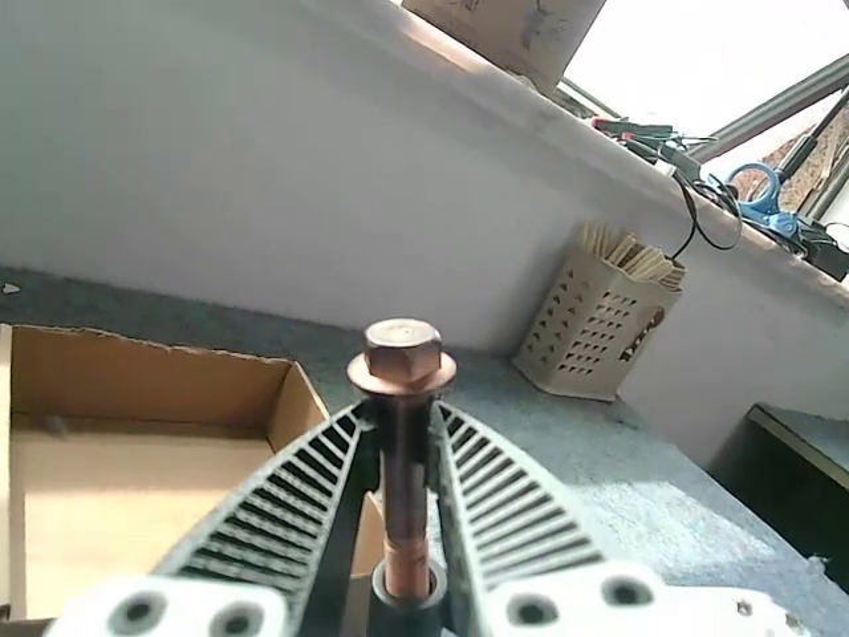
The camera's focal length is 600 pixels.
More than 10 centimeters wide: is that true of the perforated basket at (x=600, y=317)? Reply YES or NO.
YES
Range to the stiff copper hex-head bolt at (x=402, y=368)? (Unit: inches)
4.7 inches
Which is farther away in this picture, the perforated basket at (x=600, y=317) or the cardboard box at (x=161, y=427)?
the perforated basket
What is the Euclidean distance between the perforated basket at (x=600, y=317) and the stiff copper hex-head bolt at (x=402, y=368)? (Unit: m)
0.512 meters
